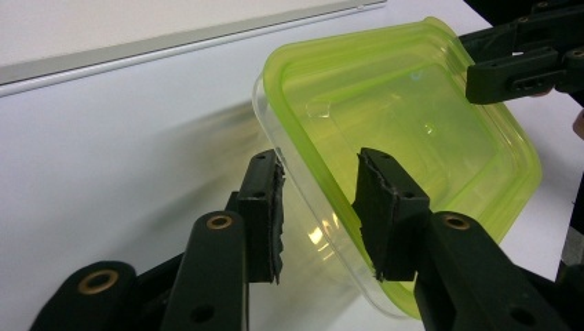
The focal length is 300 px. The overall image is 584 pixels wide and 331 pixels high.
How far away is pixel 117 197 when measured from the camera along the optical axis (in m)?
0.120

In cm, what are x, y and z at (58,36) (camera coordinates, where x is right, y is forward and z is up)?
(-10.3, 13.1, 5.7)

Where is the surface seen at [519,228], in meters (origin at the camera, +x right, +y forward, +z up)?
(0.163, 0.210, -0.045)

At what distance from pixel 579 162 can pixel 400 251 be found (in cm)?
34.3

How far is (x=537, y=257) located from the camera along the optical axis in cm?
20.2

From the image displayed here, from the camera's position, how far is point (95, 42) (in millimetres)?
137

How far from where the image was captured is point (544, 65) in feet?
0.497

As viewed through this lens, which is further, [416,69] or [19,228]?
[416,69]

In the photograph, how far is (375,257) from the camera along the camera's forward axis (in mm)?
83

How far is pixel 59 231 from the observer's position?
10.7cm

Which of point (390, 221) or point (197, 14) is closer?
point (390, 221)

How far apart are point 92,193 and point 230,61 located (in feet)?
0.355

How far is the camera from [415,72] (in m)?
0.183

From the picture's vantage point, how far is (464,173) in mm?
178

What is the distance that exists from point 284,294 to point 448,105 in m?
0.149

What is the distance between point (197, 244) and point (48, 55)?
4.82 inches

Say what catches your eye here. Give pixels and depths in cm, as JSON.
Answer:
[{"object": "tub", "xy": [398, 117], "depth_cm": 17.7}]
